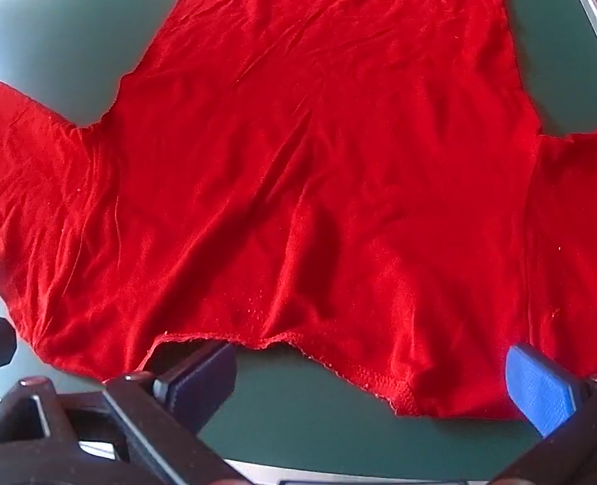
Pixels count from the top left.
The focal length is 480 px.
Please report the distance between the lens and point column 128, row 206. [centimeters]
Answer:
31.8 centimeters
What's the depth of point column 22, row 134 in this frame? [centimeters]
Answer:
38.6 centimeters
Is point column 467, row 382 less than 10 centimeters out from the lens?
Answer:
No
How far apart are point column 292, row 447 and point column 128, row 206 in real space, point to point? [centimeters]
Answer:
19.3 centimeters
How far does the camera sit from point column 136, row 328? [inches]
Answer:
10.5 inches
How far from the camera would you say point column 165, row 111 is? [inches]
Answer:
14.3 inches
